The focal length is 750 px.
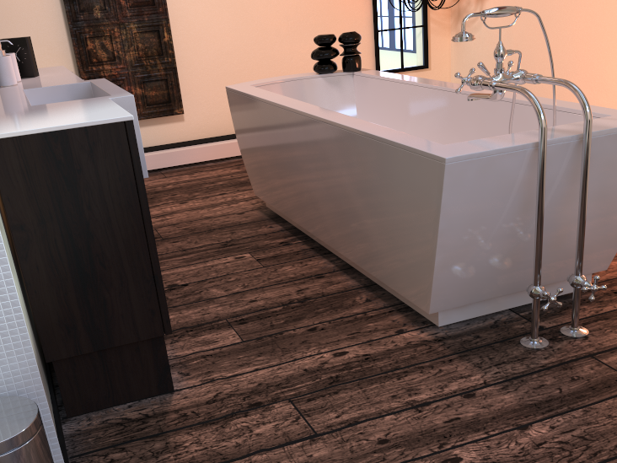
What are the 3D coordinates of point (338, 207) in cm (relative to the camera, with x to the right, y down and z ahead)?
(11, -9, 288)

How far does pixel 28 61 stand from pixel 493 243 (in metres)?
2.04

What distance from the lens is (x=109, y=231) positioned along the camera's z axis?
2.01 metres

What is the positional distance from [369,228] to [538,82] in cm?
74

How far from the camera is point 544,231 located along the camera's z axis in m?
2.39

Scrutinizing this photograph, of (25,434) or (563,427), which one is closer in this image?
(25,434)

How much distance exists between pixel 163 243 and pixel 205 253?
293 mm

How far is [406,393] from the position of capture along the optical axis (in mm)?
2171

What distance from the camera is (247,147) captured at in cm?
381

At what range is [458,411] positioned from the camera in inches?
81.4

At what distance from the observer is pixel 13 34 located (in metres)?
4.68

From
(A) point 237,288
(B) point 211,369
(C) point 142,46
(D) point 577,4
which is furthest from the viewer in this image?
(C) point 142,46

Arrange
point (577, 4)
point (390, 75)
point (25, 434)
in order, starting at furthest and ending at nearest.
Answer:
point (577, 4)
point (390, 75)
point (25, 434)

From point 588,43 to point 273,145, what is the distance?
2300 mm

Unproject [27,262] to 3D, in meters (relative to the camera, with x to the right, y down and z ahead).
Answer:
(-0.74, 0.08, 1.95)

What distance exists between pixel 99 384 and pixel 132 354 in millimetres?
130

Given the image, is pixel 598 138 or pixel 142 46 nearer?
pixel 598 138

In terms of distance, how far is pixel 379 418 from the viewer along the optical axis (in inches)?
81.1

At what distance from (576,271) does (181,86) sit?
3.50 metres

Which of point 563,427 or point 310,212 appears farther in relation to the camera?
point 310,212

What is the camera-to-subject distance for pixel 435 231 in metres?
2.22

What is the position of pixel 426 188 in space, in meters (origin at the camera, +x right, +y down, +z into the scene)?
(0.34, -0.13, 2.20)

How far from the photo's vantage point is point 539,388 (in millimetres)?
2149
